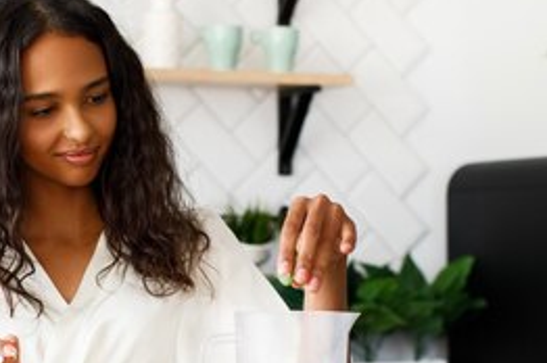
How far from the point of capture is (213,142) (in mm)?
4108

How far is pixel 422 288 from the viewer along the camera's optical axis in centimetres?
404

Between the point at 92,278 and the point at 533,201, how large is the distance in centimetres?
178

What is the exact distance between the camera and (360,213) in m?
4.28

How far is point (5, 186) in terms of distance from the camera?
2361 mm

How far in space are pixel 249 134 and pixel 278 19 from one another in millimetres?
278

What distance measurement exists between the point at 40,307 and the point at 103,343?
3.8 inches

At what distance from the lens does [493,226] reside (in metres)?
4.10

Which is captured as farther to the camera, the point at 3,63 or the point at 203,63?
the point at 203,63

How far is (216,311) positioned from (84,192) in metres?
0.25

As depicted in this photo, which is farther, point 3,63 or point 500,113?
point 500,113

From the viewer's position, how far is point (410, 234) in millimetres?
4327

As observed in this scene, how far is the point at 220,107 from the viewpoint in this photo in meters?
4.12

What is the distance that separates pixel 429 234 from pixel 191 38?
2.57 feet

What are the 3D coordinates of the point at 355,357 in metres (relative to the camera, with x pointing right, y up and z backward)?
(0.20, -0.42, -4.16)

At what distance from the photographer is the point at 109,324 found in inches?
92.2

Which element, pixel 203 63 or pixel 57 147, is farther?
pixel 203 63

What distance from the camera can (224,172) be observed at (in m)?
4.12

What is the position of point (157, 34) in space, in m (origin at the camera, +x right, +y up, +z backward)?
(-0.26, 0.33, -3.91)

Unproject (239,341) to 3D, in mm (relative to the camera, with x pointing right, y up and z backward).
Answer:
(-35, -165, -1810)

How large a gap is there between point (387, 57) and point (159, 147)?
6.30ft
